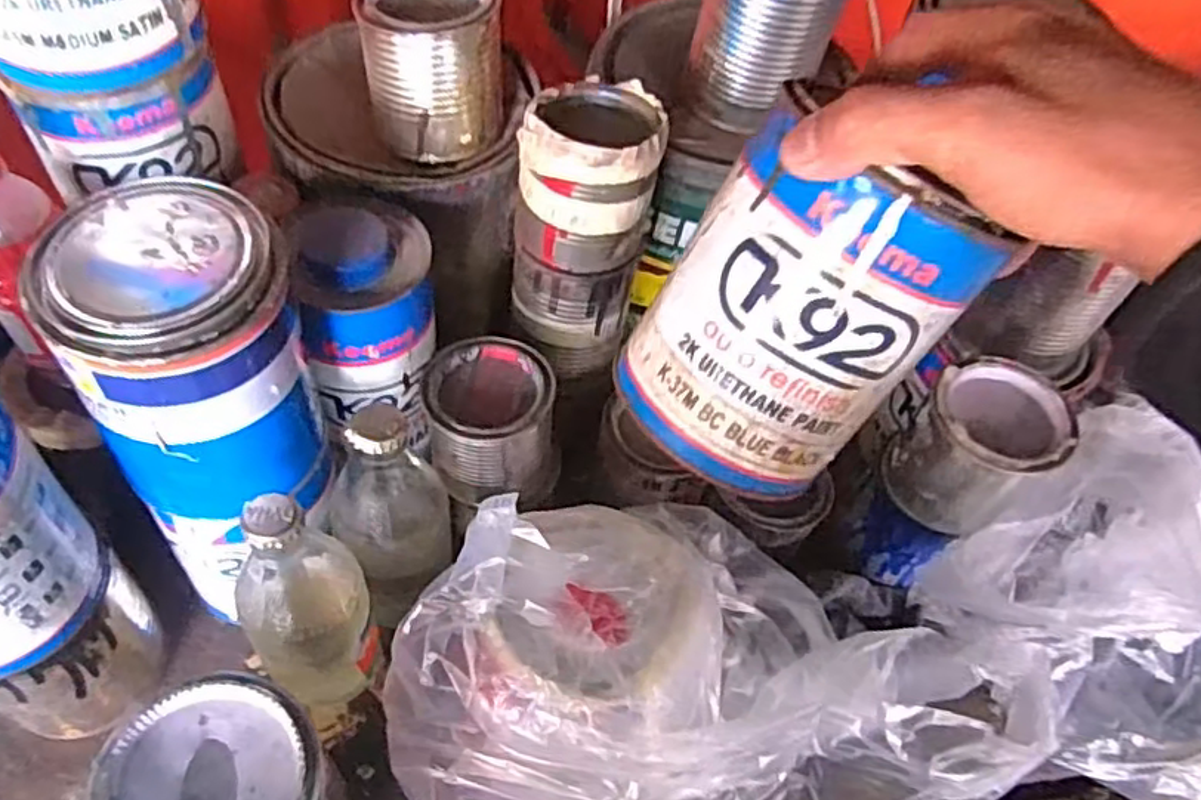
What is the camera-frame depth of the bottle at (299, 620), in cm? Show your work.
Opposite edges: (257, 497), (355, 731)
True span parallel to the image plane: about 13.3 cm
Apparent span = sqrt((355 - 257)^2 + (731 - 497)^2) = 254 px
Focal length: about 840 px
Distance from the camera = focal length * true span / apparent span = 840 * 13.3 / 254 = 44.0 cm
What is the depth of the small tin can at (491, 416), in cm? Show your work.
Opposite edges: (468, 340), (468, 516)
True span parallel to the image plane: about 10.3 cm
Apparent span = 516 - 340 = 176 px
Distance from the camera = focal length * true span / apparent span = 840 * 10.3 / 176 = 49.2 cm
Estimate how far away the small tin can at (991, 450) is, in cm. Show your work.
Opposite edges: (1034, 374), (924, 531)
True span parallel to the image plane: about 10.4 cm
Apparent span = sqrt((1034 - 924)^2 + (531 - 374)^2) = 192 px
Distance from the camera = focal length * true span / apparent span = 840 * 10.4 / 192 = 45.5 cm
